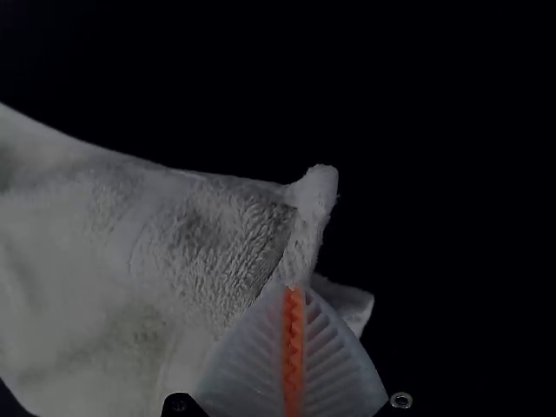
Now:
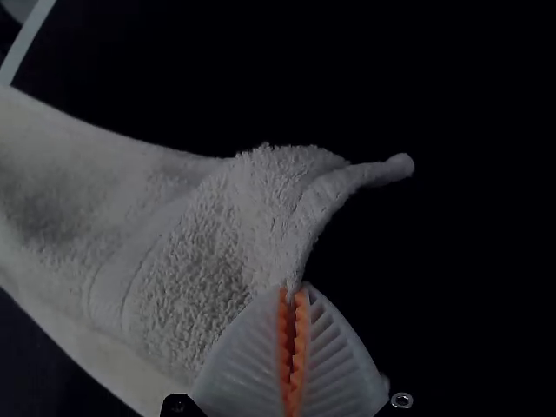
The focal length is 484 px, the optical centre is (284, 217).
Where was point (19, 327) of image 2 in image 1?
out of view
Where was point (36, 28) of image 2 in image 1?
out of view
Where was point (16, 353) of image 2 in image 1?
out of view
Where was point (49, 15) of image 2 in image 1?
out of view
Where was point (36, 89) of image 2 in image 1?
out of view
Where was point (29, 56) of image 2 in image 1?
out of view
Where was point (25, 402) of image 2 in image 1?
out of view
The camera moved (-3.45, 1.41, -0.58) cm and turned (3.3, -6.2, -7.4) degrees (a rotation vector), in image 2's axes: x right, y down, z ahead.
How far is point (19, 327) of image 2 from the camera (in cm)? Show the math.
Match in image 1: out of view, so can't triangulate
Estimated depth: about 37.2 cm
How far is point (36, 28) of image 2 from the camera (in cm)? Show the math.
Match in image 1: out of view, so can't triangulate
Estimated depth: about 69.5 cm
